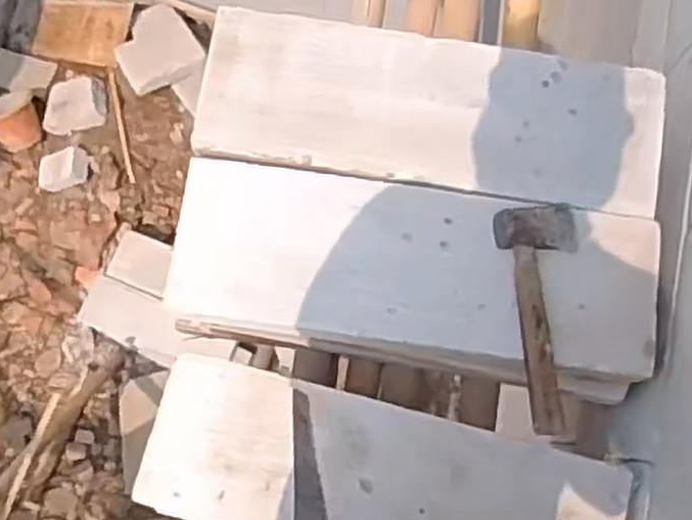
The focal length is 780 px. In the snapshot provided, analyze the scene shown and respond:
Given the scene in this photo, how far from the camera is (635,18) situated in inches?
65.30

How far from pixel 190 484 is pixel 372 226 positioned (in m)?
0.402

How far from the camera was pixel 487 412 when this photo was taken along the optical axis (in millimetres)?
1191

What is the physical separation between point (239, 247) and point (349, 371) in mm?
325

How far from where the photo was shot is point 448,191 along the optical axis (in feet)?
3.293

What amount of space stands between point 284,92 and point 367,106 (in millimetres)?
111

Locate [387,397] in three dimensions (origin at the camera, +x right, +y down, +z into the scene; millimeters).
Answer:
(65, 215, 1225)

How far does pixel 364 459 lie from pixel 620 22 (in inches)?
50.31

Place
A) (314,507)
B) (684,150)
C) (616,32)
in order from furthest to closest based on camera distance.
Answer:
(616,32) > (684,150) > (314,507)

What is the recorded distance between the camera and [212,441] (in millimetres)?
1005

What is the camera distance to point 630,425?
3.654 feet

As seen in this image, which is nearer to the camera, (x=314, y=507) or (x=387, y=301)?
(x=314, y=507)

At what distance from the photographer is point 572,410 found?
4.694 feet

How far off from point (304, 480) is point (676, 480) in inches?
16.66

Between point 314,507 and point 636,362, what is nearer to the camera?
point 314,507

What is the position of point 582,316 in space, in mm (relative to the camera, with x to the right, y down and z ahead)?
(293, 70, 971)

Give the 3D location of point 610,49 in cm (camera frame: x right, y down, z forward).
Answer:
(61.9, -49.1, 183.0)

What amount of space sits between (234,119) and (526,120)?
1.251ft

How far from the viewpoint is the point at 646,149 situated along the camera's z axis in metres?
1.022

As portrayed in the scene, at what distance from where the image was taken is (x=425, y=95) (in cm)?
104.2

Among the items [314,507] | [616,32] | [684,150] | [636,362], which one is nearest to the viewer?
[314,507]

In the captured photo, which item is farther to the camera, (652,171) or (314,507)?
(652,171)

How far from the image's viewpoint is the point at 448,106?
103.5 centimetres
